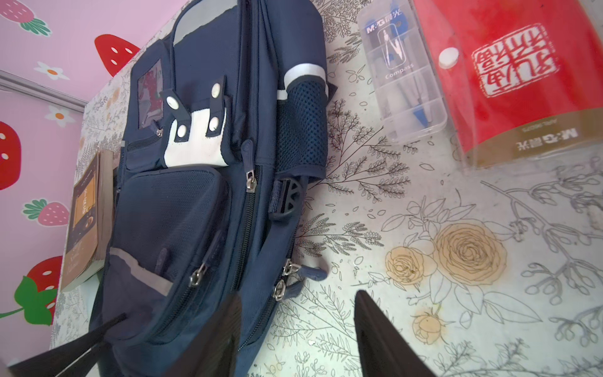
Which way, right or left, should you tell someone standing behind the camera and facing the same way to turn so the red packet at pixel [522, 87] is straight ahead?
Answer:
Right.
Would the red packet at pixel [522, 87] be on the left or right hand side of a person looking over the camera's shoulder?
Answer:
Right.
